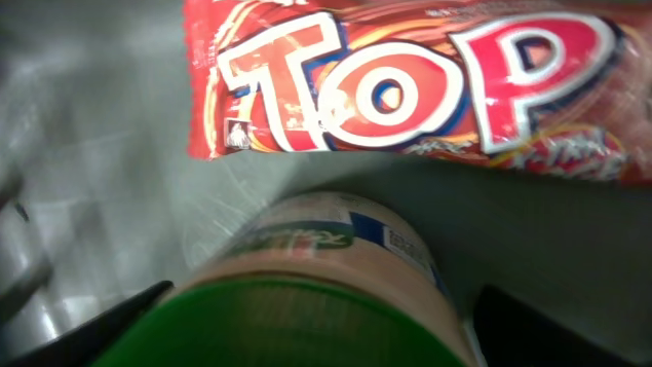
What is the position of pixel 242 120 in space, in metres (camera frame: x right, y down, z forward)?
(-0.022, -0.017, 0.090)

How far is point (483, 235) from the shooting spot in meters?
0.104

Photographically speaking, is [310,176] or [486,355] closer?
[486,355]

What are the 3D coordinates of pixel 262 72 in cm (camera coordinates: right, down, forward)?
(-1.6, -2.8, 8.5)

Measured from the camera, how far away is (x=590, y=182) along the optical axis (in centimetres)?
9.7

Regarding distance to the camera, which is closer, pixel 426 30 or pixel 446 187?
pixel 426 30

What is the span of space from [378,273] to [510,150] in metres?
0.046

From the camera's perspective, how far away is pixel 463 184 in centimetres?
10.3

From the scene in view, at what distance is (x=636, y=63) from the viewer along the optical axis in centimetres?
7.3

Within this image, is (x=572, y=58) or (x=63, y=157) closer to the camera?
(x=572, y=58)

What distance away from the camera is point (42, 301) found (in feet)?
0.431

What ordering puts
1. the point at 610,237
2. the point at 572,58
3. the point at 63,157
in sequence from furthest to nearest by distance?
the point at 63,157
the point at 610,237
the point at 572,58

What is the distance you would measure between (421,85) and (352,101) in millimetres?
16

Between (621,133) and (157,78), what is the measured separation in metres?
0.132

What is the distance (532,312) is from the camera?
73mm

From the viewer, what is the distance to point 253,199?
0.114 metres

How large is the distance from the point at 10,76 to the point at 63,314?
91 mm

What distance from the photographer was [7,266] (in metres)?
0.129

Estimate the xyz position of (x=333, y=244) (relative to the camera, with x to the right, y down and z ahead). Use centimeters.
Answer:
(0.2, 1.3, 7.1)

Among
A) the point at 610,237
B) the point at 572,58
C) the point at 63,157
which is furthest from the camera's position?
the point at 63,157

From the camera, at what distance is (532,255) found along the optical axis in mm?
102

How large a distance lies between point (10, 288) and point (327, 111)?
0.144 m
